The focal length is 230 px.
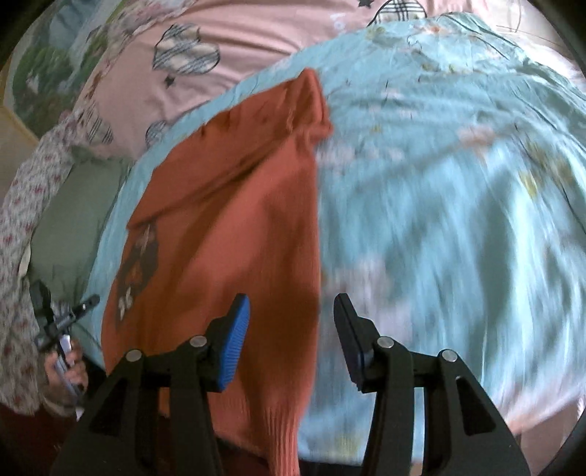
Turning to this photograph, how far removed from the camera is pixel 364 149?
196 millimetres

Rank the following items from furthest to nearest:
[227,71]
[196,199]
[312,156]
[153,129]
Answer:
[153,129]
[227,71]
[196,199]
[312,156]

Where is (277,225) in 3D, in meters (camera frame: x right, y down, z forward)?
(-0.010, -0.013, 0.187)

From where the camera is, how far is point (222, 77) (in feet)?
1.561

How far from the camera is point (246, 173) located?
0.284 metres

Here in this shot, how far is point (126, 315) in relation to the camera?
0.933 feet

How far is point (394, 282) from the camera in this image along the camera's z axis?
0.122 m

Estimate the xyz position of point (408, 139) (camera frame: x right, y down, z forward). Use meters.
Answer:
(0.110, -0.095, 0.173)

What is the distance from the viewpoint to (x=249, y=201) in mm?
203

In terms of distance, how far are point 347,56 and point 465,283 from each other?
0.442 meters

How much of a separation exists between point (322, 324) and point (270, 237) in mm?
84

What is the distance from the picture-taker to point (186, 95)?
1.670 ft

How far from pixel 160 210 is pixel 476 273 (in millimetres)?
457

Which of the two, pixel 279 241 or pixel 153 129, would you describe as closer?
pixel 279 241

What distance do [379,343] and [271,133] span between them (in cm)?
30.2

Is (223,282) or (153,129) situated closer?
(223,282)

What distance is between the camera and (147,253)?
345mm

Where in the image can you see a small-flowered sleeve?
(26, 219)
